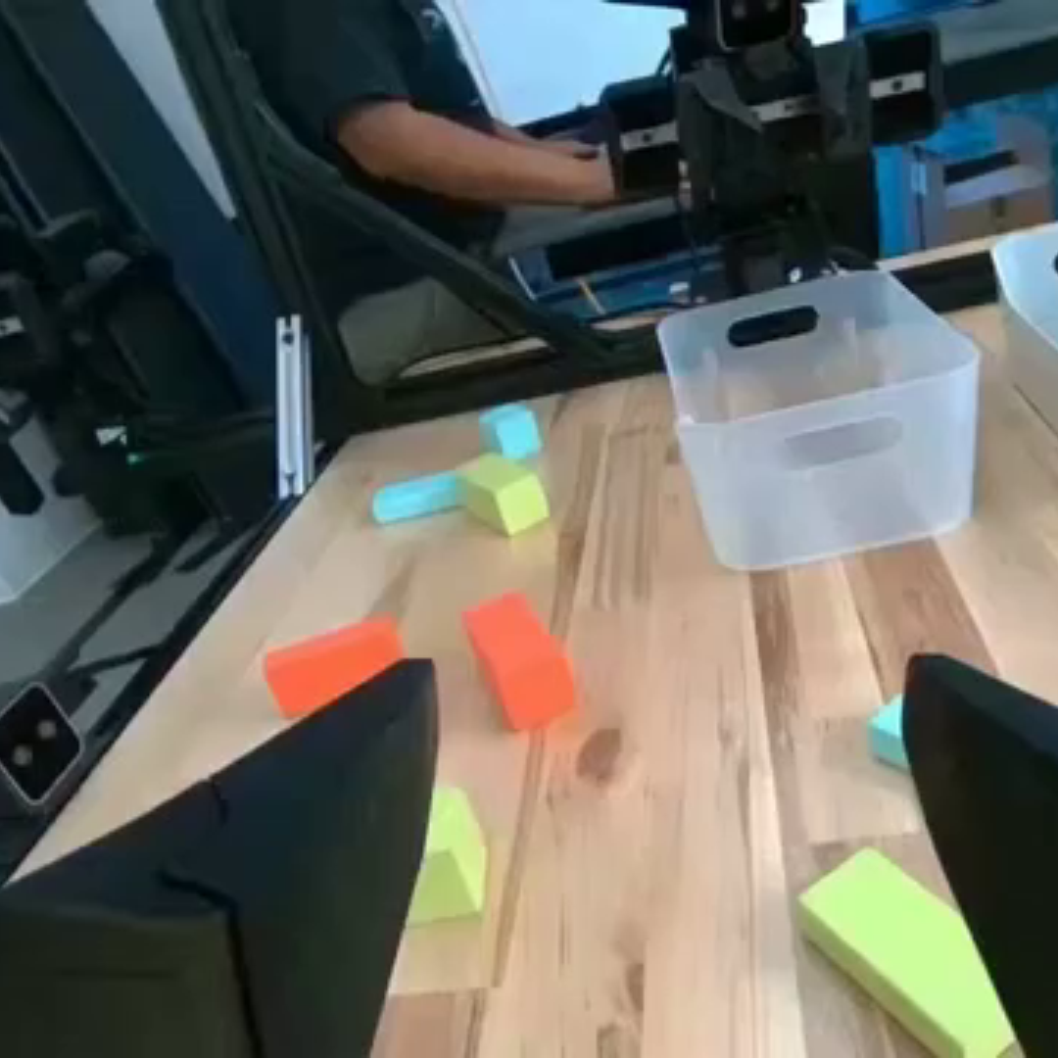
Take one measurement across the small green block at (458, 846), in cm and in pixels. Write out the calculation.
Actual span ≈ 3.9 cm
Endpoints: (444, 919), (467, 800)
Span in the image = √((467 - 444)² + (919 - 800)²) = 121 px
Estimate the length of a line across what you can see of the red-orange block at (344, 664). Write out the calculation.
Actual span ≈ 6.2 cm
Endpoints: (272, 688), (401, 646)
Span in the image = √((401 - 272)² + (688 - 646)²) = 136 px
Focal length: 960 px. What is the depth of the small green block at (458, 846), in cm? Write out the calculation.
Distance = focal length · actual span / span in the image = 960 · 3.9 / 121 = 30.9 cm
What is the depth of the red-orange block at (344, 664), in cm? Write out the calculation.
Distance = focal length · actual span / span in the image = 960 · 6.2 / 136 = 43.8 cm
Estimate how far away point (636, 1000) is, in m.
0.275
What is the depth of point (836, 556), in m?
0.458
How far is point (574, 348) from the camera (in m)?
0.771
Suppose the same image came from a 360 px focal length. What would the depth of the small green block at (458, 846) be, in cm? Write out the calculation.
Distance = focal length · actual span / span in the image = 360 · 3.9 / 121 = 11.6 cm
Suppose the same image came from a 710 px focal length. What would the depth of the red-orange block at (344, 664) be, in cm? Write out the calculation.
Distance = focal length · actual span / span in the image = 710 · 6.2 / 136 = 32.4 cm
